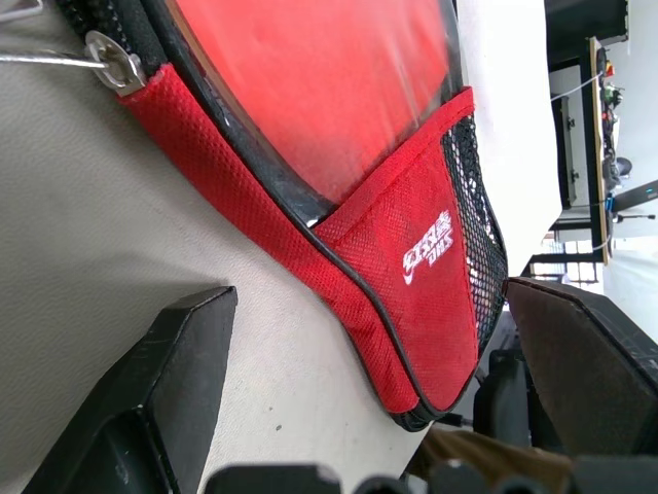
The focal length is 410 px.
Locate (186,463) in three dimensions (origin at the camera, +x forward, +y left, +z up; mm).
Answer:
(69, 24, -37)

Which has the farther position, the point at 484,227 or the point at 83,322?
the point at 484,227

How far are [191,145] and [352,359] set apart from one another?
0.099 metres

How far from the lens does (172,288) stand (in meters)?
0.091

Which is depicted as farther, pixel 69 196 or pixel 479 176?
pixel 479 176

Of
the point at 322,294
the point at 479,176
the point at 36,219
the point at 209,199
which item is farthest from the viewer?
the point at 479,176

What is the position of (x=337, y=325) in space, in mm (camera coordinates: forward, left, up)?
(141, -3, -27)

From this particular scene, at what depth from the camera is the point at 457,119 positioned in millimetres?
175

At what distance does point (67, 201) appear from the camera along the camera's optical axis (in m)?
0.074

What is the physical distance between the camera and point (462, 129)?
0.593ft

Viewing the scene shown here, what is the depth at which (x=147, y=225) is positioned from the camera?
0.085 metres

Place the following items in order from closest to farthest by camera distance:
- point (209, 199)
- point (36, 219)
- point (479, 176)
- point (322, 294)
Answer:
point (36, 219)
point (209, 199)
point (322, 294)
point (479, 176)

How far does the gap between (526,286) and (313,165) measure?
2.40 inches

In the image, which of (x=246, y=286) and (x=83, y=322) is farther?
(x=246, y=286)

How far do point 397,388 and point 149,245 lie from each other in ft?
0.341

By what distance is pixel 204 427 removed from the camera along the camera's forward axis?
7.8 cm

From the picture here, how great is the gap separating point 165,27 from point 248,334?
0.074m

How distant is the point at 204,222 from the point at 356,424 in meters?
0.102

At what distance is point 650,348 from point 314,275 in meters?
0.075

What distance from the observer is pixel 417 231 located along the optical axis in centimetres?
14.5

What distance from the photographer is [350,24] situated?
0.393 feet

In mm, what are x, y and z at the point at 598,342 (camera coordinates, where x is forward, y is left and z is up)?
(68, -46, -16)

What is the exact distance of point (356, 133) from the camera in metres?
0.124
